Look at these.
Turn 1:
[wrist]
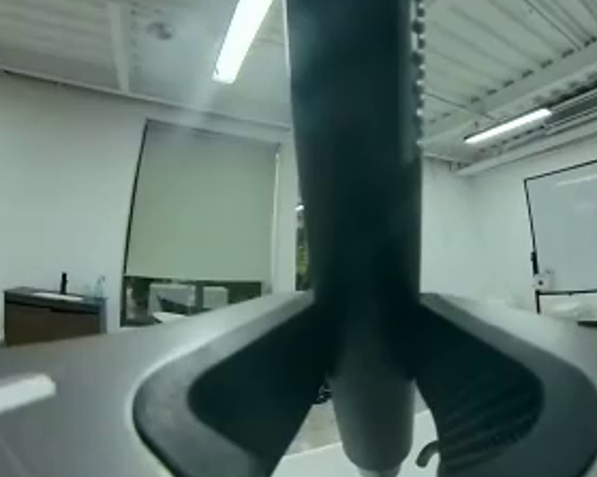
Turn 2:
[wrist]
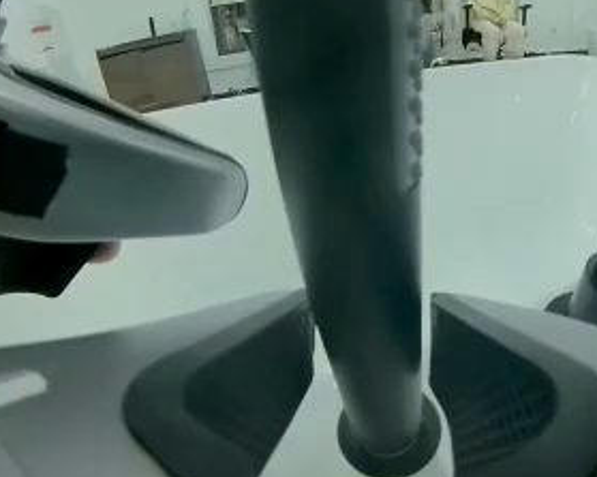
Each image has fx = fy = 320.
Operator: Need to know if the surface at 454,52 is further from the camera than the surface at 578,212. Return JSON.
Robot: {"estimate": true}
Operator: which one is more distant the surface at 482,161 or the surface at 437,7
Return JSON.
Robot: {"estimate": "surface at 437,7"}
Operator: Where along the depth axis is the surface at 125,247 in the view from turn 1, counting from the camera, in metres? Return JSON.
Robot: {"estimate_m": 3.15}
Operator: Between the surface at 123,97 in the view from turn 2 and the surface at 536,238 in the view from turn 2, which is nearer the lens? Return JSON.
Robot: {"estimate": "surface at 536,238 in the view from turn 2"}
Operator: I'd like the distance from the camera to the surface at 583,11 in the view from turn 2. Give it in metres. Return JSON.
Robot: {"estimate_m": 2.17}
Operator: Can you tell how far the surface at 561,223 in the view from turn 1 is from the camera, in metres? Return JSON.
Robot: {"estimate_m": 1.77}
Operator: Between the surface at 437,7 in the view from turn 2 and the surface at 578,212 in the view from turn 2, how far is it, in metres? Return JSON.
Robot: {"estimate_m": 3.13}
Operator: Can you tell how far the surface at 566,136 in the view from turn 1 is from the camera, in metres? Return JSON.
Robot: {"estimate_m": 2.82}
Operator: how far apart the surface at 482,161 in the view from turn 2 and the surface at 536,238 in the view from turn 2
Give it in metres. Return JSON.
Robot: {"estimate_m": 0.25}
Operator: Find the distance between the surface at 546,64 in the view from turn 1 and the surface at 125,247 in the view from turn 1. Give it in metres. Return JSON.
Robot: {"estimate_m": 4.38}
